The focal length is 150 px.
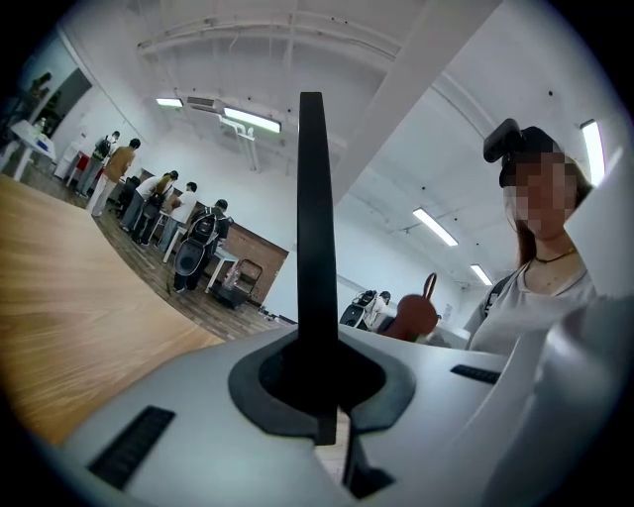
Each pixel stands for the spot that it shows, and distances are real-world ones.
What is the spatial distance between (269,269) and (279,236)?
0.824m

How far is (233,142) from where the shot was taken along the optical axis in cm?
314.4

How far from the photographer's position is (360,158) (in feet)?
3.921

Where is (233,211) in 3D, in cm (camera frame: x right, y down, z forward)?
(-199.7, -99.0, 330.1)

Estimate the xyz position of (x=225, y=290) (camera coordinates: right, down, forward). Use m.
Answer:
(-1.805, 0.770, 2.684)

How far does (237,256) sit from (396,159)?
3.880 m

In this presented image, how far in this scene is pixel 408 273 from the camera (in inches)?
149.55

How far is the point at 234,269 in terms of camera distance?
9.703 ft

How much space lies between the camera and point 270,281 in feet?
11.174

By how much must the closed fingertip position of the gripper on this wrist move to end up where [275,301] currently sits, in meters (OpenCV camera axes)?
(-0.915, 1.071, 3.145)

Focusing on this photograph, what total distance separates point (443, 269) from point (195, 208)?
291.84 inches

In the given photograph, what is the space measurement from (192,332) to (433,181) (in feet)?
11.501

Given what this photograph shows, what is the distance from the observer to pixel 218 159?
3.322 m

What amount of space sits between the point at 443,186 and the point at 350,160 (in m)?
2.247

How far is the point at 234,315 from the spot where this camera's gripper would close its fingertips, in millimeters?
2792

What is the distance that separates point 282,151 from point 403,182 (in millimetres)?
2696

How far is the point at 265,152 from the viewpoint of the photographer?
10.593ft

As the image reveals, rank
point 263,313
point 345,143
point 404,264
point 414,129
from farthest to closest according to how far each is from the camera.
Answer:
point 404,264, point 263,313, point 345,143, point 414,129

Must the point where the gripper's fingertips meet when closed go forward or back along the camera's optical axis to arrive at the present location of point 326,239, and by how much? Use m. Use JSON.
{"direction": "back", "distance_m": 0.021}

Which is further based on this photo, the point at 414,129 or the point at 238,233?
the point at 238,233

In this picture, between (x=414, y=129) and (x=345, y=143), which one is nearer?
(x=414, y=129)

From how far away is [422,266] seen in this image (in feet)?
12.748

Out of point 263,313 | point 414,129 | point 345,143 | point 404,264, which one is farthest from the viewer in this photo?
point 404,264

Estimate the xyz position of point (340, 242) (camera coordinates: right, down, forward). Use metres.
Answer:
(0.581, -0.241, 3.526)

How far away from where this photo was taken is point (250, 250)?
3.347 metres

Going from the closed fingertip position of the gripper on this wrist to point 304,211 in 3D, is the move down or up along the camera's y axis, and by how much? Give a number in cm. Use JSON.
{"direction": "up", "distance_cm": 7.8}

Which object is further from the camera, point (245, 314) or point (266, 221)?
point (266, 221)
